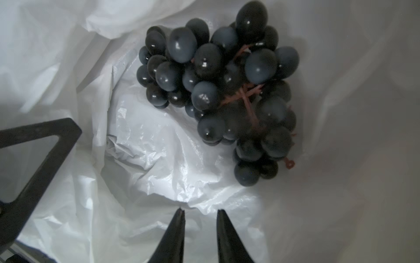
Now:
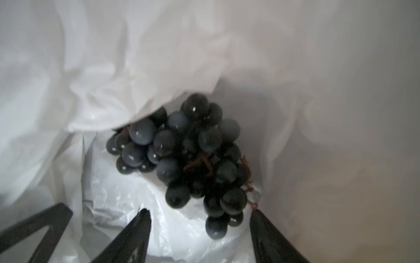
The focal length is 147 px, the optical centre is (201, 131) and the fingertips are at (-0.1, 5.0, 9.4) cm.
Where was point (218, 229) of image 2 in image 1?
[248, 177]
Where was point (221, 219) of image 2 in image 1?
[254, 167]
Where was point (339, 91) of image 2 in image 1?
out of view
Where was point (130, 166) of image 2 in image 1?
[162, 91]
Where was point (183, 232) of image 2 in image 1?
[202, 180]
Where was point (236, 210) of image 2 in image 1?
[280, 151]
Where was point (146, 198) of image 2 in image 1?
[170, 142]
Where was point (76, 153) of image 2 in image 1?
[104, 85]
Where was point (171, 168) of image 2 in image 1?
[210, 93]
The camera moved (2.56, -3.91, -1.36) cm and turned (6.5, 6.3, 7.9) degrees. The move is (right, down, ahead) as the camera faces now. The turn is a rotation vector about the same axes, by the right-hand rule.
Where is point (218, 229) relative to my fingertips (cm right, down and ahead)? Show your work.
In image 1: (248, 177)
Lens distortion: small
With the camera's turn undone = (248, 177) rotated by (-6.5, -6.3, -7.9) degrees = (239, 188)
Parallax in y = 188 − 229 = -41 px
Pixels from centre = 188 − 131 = 57 px
Depth = (focal length × move down − pixels from centre × move ahead) ÷ parallax = (147 × (-3.91) − 57 × (-1.36)) ÷ (-41) = (-574.77 − (-77.52)) ÷ (-41) = -497.25 ÷ (-41) = 12.1 cm
Right of the camera ≈ 1.4 cm
Down from the camera ≈ 7.6 cm
From the fingertips = (right, down, depth) − fingertips = (1.4, 7.6, 12.1) − (-0.1, 5.0, 9.4) = (1.5, 2.6, 2.7) cm
Between the fingers? no
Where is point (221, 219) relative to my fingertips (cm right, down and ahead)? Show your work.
In image 1: (254, 167)
Lens distortion: small
With the camera's turn undone = (254, 167) rotated by (-6.5, -6.3, -7.9) degrees = (243, 177)
Parallax in y = 177 − 219 = -42 px
Pixels from centre = 177 − 131 = 46 px
Depth = (focal length × move down − pixels from centre × move ahead) ÷ parallax = (147 × (-3.91) − 46 × (-1.36)) ÷ (-42) = (-574.77 − (-62.56)) ÷ (-42) = -512.21 ÷ (-42) = 12.2 cm
Right of the camera ≈ 1.7 cm
Down from the camera ≈ 6.9 cm
From the fingertips = (right, down, depth) − fingertips = (1.7, 6.9, 12.2) − (-0.1, 5.0, 9.4) = (1.8, 1.9, 2.8) cm
Between the fingers? no
